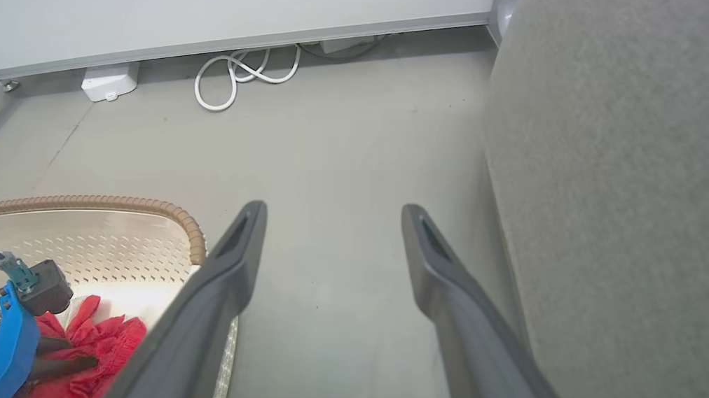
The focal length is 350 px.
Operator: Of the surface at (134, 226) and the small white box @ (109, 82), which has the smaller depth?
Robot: The surface at (134, 226).
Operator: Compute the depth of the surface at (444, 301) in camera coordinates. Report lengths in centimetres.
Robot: ~7.7 centimetres.
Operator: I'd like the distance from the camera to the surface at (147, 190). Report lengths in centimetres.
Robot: ~49.1 centimetres.
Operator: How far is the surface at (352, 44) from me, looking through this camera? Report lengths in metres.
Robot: ~0.629 metres.
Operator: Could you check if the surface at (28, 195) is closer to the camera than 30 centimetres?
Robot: No.
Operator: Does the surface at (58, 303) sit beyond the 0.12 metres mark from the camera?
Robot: Yes.
